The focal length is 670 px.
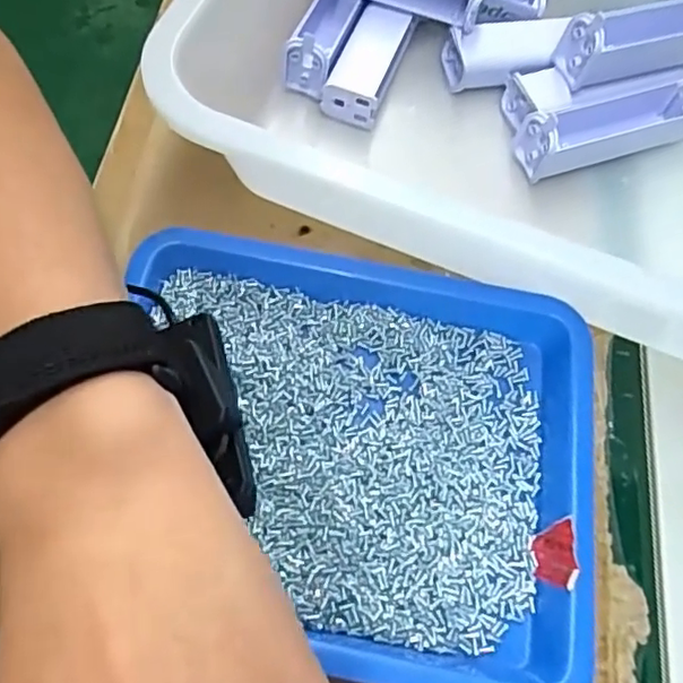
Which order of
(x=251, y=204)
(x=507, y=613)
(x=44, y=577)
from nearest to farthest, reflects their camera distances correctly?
1. (x=44, y=577)
2. (x=507, y=613)
3. (x=251, y=204)

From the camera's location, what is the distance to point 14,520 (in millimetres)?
161

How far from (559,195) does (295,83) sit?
0.539 feet

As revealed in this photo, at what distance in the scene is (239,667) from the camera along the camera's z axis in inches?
5.79

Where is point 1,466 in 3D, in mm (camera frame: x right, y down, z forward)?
(-85, 31, 165)

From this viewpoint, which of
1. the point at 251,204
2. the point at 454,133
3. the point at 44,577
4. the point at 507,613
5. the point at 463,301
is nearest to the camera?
the point at 44,577

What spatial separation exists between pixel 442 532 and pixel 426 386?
0.218ft

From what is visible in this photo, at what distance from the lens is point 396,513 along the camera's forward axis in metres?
0.294

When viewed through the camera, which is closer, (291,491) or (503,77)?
(291,491)

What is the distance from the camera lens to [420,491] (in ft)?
0.985

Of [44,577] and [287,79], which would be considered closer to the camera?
[44,577]

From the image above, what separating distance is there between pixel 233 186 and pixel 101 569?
0.253m

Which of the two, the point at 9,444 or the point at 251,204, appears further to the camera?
the point at 251,204

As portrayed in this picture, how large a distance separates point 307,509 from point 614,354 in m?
0.177

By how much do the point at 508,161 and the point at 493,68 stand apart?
0.178ft

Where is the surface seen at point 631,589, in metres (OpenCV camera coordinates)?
(0.125, 0.106, 0.306)

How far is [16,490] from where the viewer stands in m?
0.163

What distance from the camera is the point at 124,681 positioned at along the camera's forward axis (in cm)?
13.9

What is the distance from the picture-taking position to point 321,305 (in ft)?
1.090

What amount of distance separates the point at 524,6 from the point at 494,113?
0.067 m

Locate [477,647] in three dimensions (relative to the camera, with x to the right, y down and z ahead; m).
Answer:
(0.054, 0.122, 0.282)

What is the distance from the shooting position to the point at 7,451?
0.165 m

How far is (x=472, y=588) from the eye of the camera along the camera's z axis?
0.291 meters
